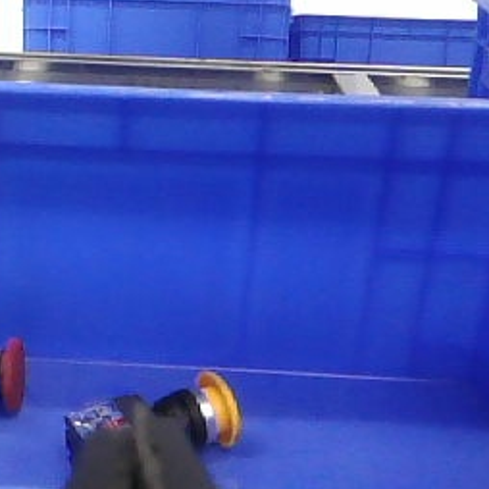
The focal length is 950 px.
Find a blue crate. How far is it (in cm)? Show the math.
Pixel: (74, 16)
Edges: (26, 13), (288, 23)
Apparent size = √((288 - 26)² + (23 - 13)²) = 262 px
Real size ≈ 41.3 cm
Distance from the camera = focal length · real size / apparent size = 950 · 41.3 / 262 = 149.8 cm
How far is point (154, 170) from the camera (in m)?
0.488
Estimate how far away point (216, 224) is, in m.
0.498
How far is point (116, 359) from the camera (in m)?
0.534
